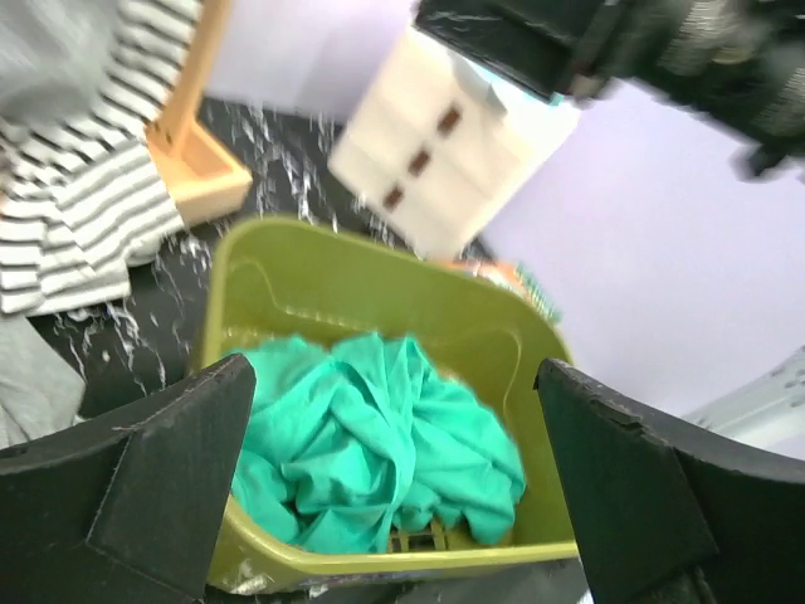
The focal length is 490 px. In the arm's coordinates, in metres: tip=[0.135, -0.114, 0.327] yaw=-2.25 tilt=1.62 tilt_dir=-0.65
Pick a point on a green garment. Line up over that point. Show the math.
Green garment: pixel (377, 439)
Spot straight below the gripper: (236, 527)
Offset right in the image: about 0.102 m
Offset up in the image: about 0.099 m
Image right, in the arm's axes = (cos(yaw), sin(yaw)) = (cos(-2.25), sin(-2.25)) = (-0.628, -0.778)
Image up, in the arm's axes = (-sin(yaw), cos(yaw)) = (0.778, -0.628)
Move = offset right * image right + offset up * image up = 0.102 * (-0.628, -0.778) + 0.099 * (0.778, -0.628) = (0.013, -0.142) m
Target = tip + move = (0.135, -0.114) + (0.013, -0.142) = (0.148, -0.256) m
Distance to move = sqrt(0.013^2 + (-0.142)^2) = 0.143 m
Lined up already (within 0.02 m)? 0.143 >= 0.02, so no
